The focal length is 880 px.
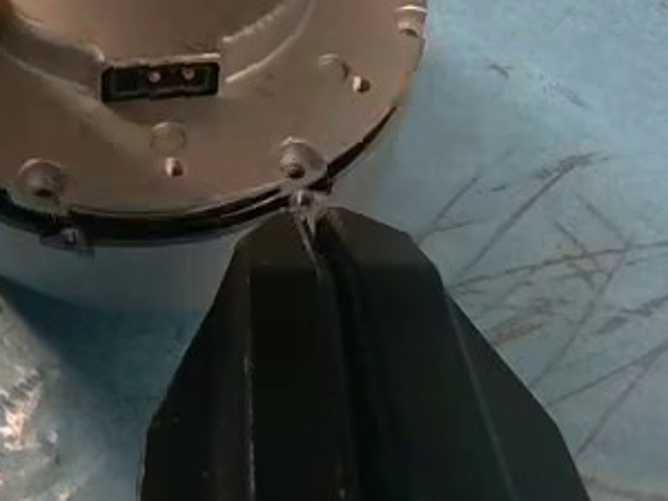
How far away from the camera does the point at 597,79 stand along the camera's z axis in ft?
0.646

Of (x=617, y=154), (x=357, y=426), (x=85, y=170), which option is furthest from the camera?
(x=617, y=154)

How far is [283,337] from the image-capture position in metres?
0.073

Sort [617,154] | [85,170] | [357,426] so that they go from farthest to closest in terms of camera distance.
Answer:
[617,154]
[85,170]
[357,426]

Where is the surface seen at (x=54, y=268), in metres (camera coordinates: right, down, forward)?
(-0.043, 0.003, 0.134)

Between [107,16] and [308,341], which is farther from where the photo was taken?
[107,16]

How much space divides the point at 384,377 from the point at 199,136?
0.214 ft

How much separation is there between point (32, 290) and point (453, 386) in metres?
0.111

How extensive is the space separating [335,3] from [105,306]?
6.3cm

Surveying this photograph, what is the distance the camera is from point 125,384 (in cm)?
15.5

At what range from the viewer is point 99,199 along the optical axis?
0.386 ft

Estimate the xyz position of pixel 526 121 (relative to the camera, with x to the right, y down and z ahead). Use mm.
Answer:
(40, -27, 189)

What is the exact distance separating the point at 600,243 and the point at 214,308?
0.367 feet

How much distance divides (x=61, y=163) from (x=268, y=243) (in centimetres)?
4.6

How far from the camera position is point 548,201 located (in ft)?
0.593

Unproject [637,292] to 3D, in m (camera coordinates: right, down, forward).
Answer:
(0.056, 0.007, 0.175)

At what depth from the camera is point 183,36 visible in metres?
0.123

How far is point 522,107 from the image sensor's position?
7.50 inches

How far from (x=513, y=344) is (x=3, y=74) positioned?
0.101 meters

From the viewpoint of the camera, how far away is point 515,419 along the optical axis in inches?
2.76

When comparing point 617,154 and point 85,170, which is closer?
point 85,170

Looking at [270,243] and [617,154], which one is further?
[617,154]

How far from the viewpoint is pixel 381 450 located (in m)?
0.065
